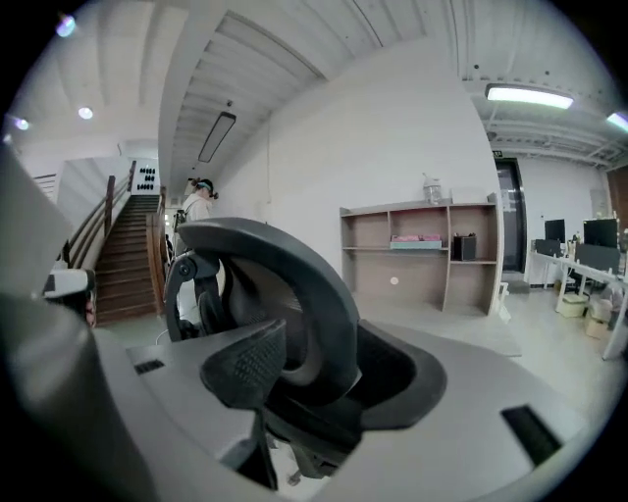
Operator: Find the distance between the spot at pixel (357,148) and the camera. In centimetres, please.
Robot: 109.3
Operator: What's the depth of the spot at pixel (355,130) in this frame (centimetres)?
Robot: 108.3
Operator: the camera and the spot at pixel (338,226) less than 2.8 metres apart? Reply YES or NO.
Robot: YES.
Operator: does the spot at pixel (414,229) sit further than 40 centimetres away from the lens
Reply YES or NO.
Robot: YES.
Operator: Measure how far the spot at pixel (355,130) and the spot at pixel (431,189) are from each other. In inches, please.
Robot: 33.5
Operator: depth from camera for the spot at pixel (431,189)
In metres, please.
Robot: 0.715
